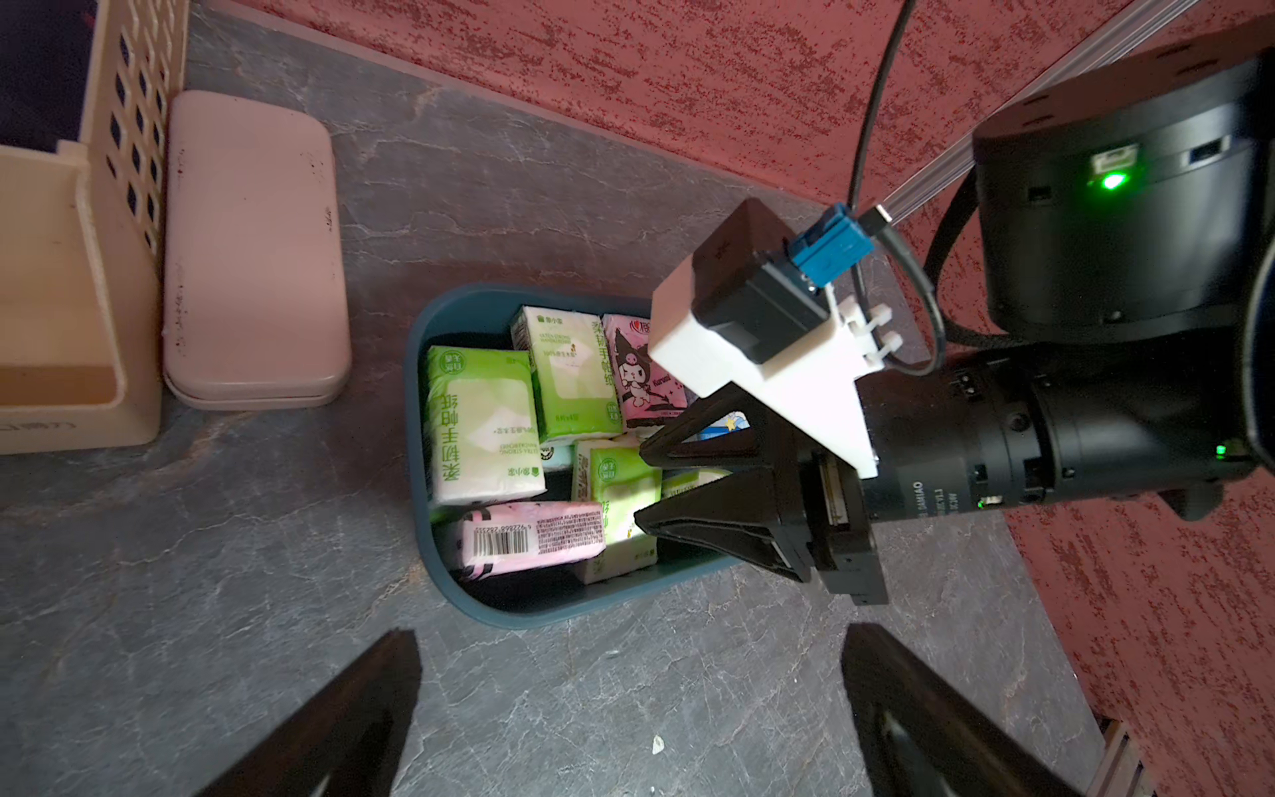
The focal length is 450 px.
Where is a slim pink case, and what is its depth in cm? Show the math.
Location: (255, 256)
Edges: (255, 409), (263, 103)
Size in the image = sqrt((263 - 255)^2 + (409 - 103)^2) = 306 px
Actual size ≈ 16.4 cm
Depth = focal length * actual size / size in the image = 450 * 16.4 / 306 = 24.1 cm
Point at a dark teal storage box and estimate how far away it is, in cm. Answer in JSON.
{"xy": [417, 413], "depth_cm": 20.0}
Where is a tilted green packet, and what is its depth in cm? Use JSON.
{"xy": [621, 483], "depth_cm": 25.3}
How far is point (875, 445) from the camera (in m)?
0.17
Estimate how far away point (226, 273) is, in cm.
21.1
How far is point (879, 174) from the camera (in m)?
0.69
